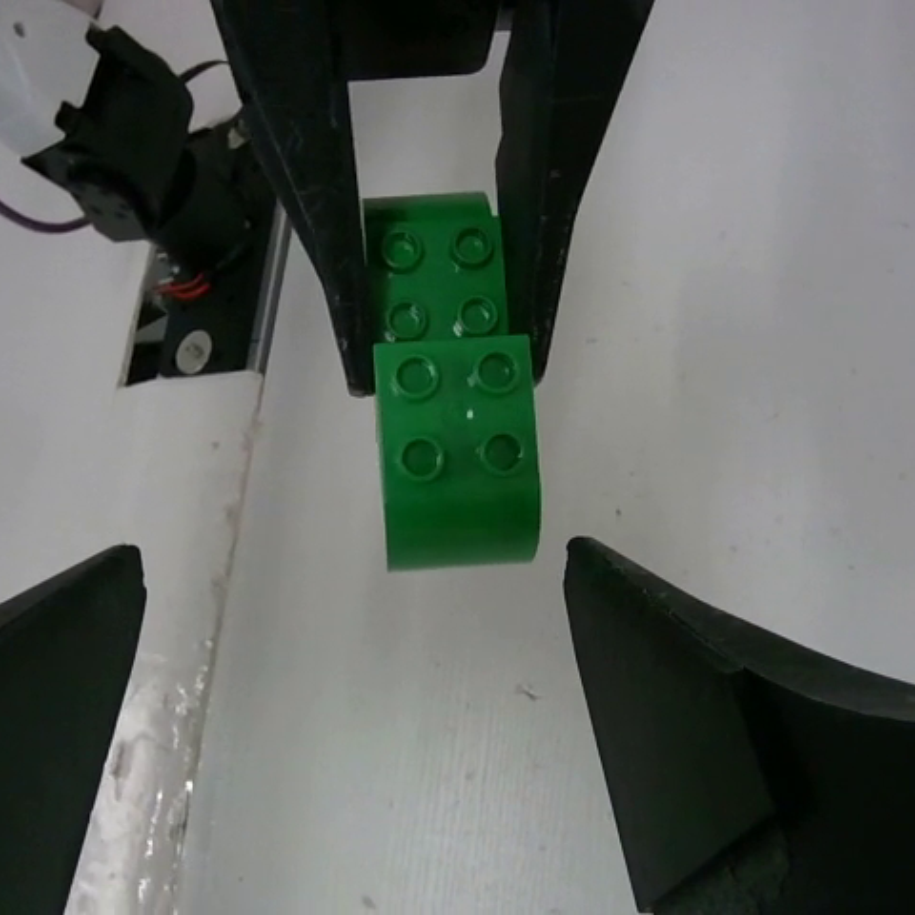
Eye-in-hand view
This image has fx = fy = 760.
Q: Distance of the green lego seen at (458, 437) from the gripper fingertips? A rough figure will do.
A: Close to 3 cm.
